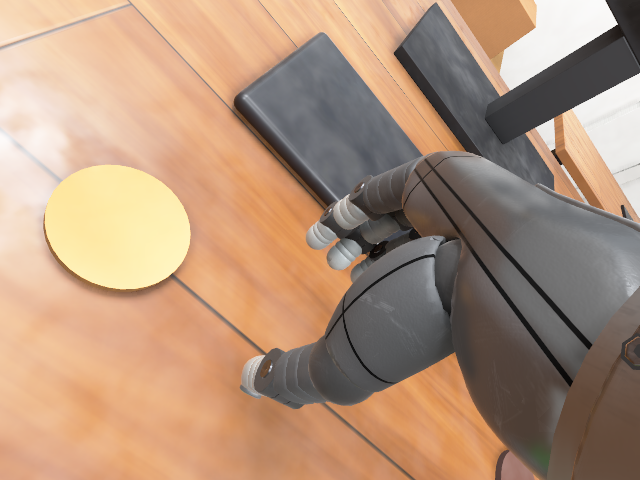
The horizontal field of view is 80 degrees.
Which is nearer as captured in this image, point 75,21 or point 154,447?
point 154,447

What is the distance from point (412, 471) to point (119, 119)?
33.6cm

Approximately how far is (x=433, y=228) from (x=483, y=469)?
0.374m

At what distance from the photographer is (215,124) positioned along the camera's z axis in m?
0.295

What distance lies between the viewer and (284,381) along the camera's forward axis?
0.107 metres

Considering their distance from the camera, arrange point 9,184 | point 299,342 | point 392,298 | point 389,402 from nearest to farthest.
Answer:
point 392,298 → point 9,184 → point 299,342 → point 389,402

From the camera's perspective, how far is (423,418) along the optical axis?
333mm

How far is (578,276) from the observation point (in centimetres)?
5.4

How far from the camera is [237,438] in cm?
22.5

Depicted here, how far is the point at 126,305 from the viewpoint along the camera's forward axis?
0.692ft

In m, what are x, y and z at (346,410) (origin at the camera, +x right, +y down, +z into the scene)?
(0.020, 0.126, 0.283)

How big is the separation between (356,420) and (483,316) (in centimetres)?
25.6

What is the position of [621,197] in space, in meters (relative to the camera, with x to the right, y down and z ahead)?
(1.731, -0.244, 2.196)

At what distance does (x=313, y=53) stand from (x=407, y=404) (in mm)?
342

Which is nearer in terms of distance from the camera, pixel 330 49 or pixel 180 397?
pixel 180 397

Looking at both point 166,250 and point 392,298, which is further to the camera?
point 166,250

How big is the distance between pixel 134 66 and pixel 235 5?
0.145m

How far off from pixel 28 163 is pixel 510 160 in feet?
2.250

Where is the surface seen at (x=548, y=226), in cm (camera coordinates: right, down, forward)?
(3.7, -0.2, 6.2)

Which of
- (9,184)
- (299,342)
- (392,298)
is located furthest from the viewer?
(299,342)

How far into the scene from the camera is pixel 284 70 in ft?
1.127

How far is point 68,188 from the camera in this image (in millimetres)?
206

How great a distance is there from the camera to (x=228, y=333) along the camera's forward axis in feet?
0.800
